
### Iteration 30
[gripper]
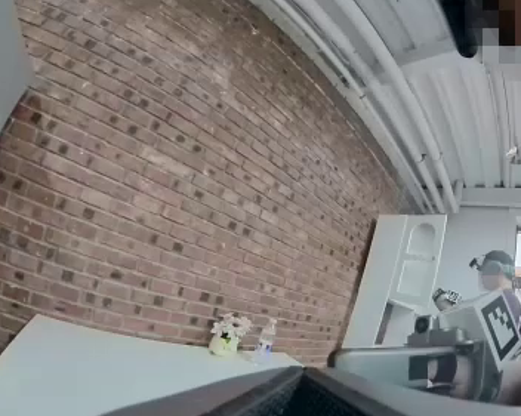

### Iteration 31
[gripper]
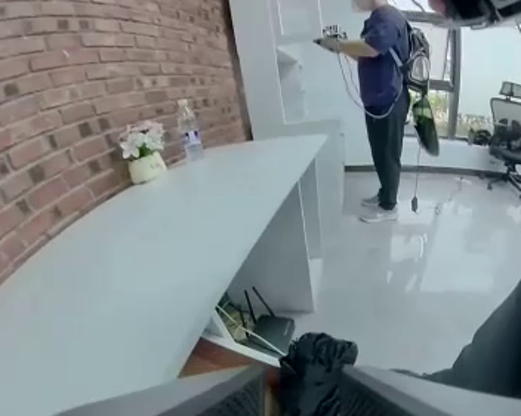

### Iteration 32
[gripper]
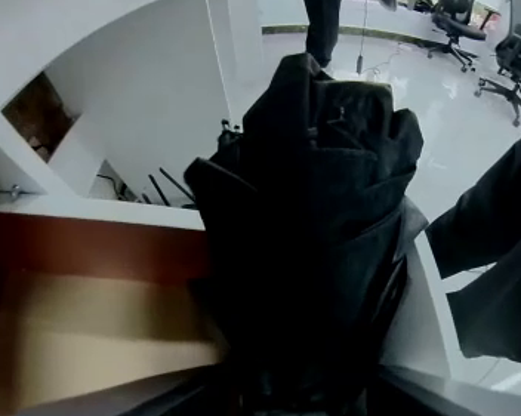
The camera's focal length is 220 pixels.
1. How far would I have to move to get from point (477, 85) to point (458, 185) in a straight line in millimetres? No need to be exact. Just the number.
1741
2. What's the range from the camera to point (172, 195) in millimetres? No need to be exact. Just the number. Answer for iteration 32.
819
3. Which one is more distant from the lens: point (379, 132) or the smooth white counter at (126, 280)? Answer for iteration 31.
point (379, 132)
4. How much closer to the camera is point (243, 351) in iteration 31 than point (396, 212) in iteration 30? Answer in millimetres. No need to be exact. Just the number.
1702
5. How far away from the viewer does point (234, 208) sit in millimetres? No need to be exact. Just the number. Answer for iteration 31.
375
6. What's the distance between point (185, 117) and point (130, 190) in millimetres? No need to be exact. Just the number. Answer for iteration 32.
357
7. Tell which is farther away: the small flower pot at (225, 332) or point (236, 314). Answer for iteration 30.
point (236, 314)
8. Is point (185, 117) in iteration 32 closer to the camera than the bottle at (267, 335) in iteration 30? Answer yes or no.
yes
